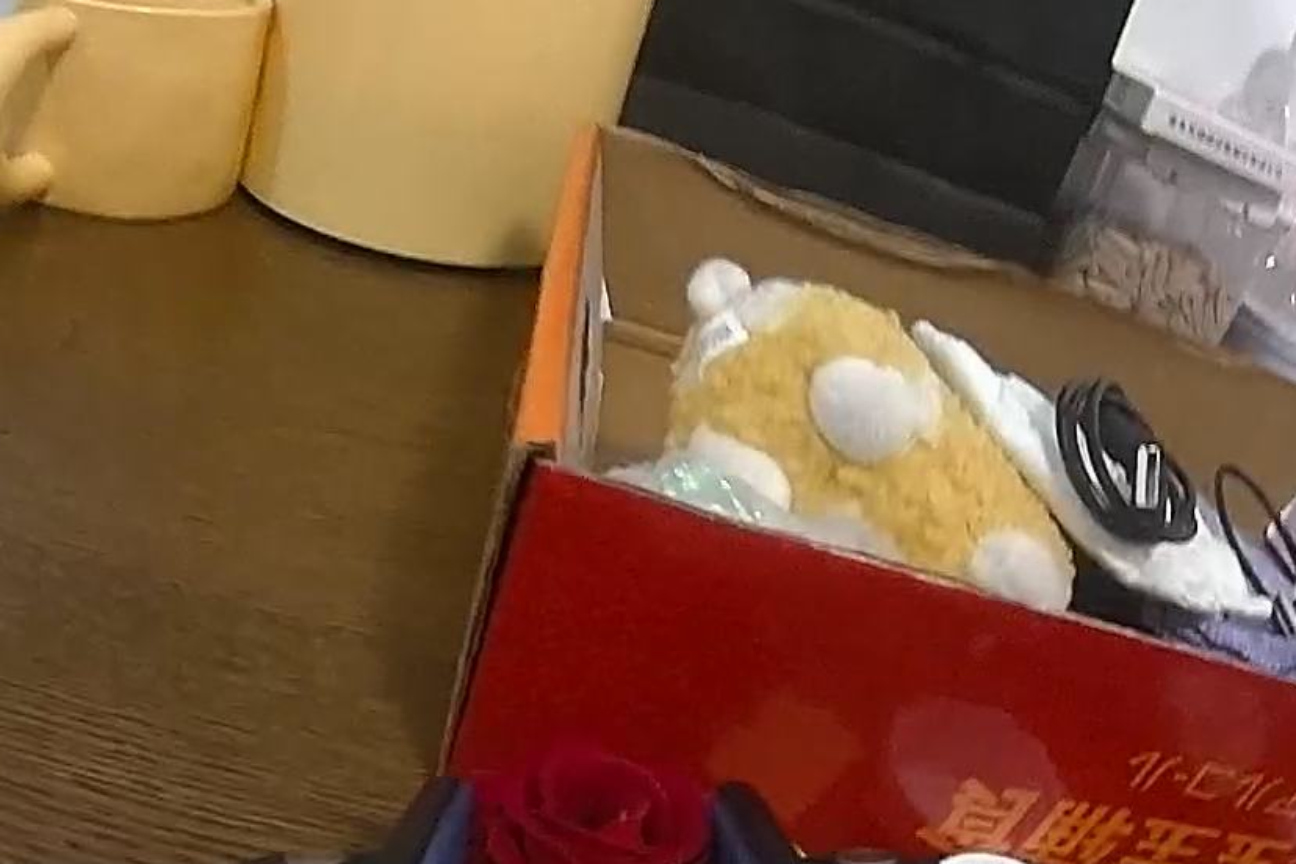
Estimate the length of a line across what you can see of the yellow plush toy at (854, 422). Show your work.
Actual span ≈ 8.7 cm
Opposite edges: (686, 338), (1052, 521)
Apparent span = sqrt((1052 - 686)^2 + (521 - 338)^2) = 409 px
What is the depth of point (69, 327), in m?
0.303
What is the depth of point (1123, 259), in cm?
52.7
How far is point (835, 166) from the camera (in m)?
0.525
